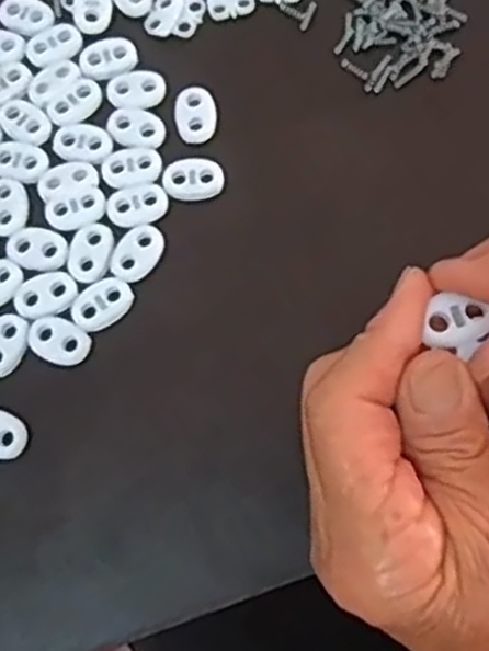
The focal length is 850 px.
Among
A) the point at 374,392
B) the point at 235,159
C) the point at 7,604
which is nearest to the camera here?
the point at 374,392

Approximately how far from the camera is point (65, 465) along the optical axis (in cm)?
29.9

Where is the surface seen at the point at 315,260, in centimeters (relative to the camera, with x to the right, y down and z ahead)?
(2.6, -2.4, 31.3)

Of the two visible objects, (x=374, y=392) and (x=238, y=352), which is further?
(x=238, y=352)

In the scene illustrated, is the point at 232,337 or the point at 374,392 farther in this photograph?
the point at 232,337

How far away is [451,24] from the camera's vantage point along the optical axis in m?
0.325

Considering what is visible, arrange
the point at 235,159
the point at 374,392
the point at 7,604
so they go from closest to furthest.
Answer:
the point at 374,392, the point at 7,604, the point at 235,159

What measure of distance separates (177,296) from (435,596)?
14.5 centimetres

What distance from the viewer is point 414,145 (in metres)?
0.319

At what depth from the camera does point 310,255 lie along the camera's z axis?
0.313m

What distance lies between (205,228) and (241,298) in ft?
0.097

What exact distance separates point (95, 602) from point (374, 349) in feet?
0.441

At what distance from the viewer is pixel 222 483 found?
0.295 metres

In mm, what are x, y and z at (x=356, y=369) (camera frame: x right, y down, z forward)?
(29, 11, 218)

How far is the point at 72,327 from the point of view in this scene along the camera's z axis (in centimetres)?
30.4

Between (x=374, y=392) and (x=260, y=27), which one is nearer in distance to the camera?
(x=374, y=392)

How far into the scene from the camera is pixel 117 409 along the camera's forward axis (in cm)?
30.2

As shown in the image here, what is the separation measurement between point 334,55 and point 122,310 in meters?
0.130

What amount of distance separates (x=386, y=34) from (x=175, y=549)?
0.679 feet

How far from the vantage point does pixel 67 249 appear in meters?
0.311

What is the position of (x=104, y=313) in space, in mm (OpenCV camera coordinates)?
(-50, -4, 305)

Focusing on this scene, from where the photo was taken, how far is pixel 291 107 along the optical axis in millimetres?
323

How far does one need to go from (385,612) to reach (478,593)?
0.023 m
